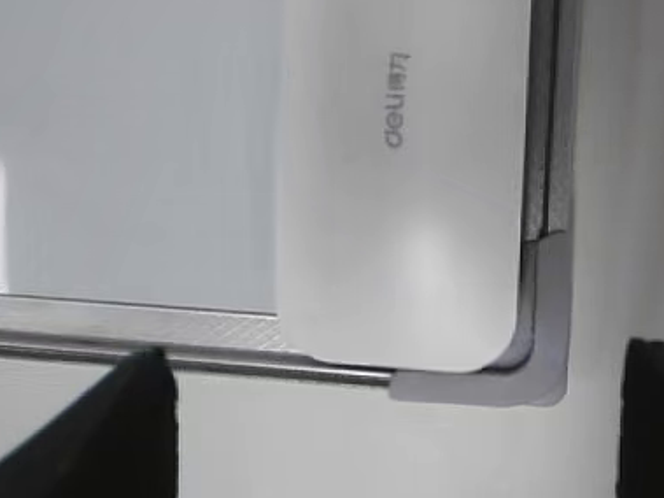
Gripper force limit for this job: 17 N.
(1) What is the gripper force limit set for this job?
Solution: 17 N
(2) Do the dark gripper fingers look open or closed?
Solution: The gripper looks open, with a wide gap between its two dark fingers.
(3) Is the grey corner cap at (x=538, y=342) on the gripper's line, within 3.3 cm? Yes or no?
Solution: No.
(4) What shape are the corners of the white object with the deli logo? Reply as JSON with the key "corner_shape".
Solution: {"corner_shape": "rounded"}
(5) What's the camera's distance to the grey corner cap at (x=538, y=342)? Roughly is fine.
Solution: ~23 cm.
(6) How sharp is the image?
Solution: The image is somewhat soft and slightly blurry, especially at the dark gripper fingers.
